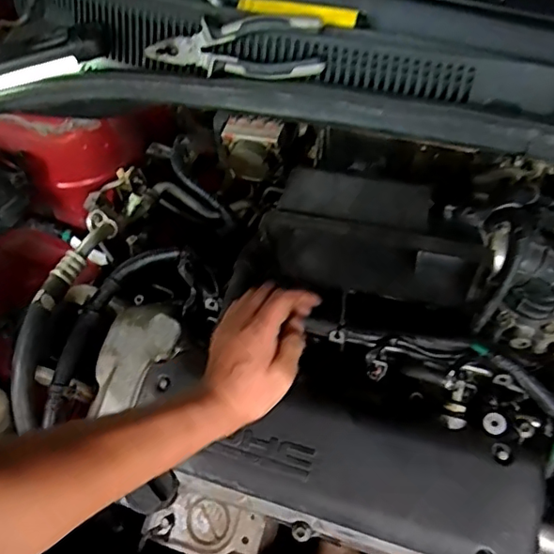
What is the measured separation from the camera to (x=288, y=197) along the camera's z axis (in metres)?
0.568

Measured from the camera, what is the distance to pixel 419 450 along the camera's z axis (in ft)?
1.677

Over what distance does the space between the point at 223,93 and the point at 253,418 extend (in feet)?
1.037

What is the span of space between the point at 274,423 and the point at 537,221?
326 millimetres

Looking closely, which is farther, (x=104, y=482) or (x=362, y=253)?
(x=362, y=253)

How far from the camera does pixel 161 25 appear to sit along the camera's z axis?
1.905 ft

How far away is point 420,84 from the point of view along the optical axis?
511 mm

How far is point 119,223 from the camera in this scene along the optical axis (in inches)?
27.43

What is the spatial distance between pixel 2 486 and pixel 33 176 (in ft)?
1.546

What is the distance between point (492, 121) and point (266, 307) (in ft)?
0.856

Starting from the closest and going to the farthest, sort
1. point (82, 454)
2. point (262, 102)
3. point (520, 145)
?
point (82, 454) < point (520, 145) < point (262, 102)

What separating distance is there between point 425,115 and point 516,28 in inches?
4.52

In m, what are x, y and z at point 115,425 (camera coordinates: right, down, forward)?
(-0.123, 0.113, 0.412)

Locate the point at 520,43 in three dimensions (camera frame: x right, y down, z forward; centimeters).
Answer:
(22.5, -21.5, 50.2)

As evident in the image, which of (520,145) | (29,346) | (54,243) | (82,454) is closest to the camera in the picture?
(82,454)

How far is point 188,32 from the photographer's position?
22.17 inches

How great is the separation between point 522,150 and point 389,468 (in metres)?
0.316

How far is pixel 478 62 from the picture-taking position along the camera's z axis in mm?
483

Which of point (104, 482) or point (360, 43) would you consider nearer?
point (104, 482)

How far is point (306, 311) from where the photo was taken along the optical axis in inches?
20.58

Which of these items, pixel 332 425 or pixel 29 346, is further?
pixel 29 346

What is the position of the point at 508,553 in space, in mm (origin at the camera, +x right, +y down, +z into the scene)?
(202, 241, 474)

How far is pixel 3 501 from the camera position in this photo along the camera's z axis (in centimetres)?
33.6
